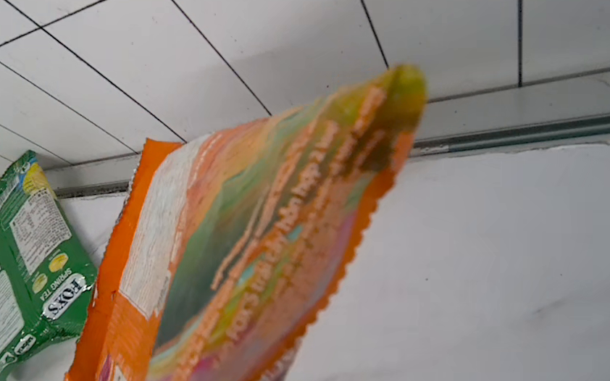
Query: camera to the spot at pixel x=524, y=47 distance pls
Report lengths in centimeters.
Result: 27.7 centimeters.
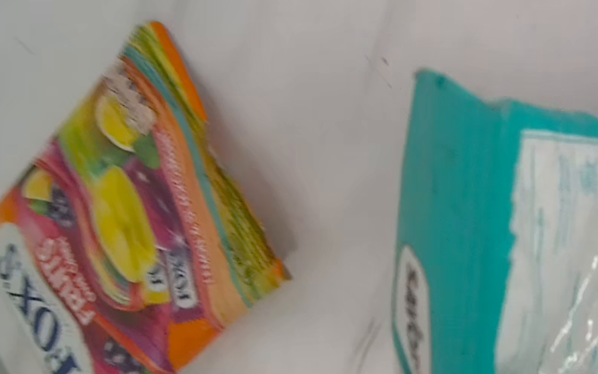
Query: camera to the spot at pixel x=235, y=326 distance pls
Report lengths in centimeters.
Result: 26.1 centimeters.
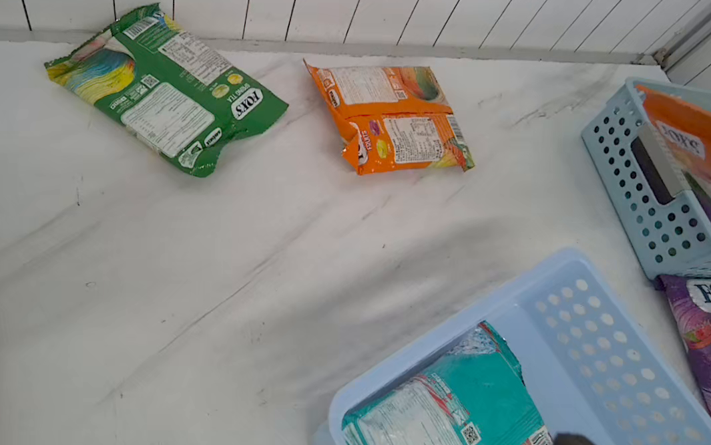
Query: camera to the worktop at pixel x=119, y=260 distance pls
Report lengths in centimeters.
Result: 32.1 centimeters.
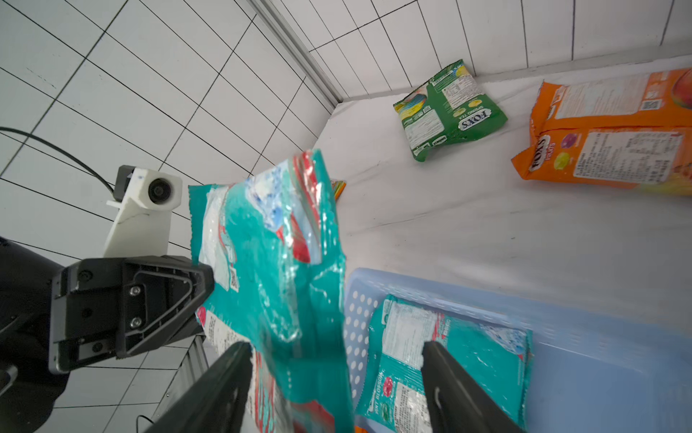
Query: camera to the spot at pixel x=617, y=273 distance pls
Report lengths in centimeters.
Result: 21.5 centimeters.
